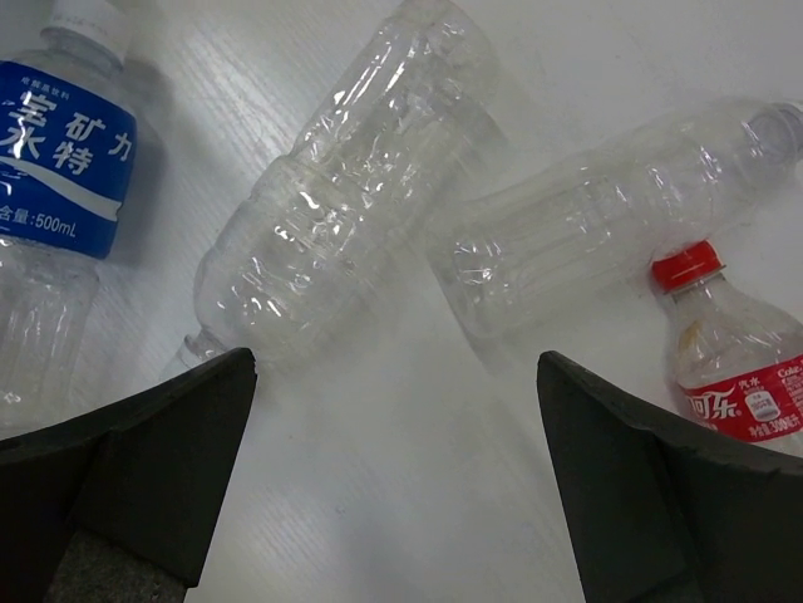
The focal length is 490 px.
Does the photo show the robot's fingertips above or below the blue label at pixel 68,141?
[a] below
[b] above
[a]

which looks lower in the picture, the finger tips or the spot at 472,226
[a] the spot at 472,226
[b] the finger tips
[b]

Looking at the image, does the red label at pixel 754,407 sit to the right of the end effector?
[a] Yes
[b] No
[a]

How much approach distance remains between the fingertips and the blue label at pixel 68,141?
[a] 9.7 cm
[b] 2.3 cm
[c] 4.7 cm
[a]

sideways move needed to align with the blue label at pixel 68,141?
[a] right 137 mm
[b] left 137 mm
[b]

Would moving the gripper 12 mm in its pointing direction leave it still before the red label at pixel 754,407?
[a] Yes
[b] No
[a]

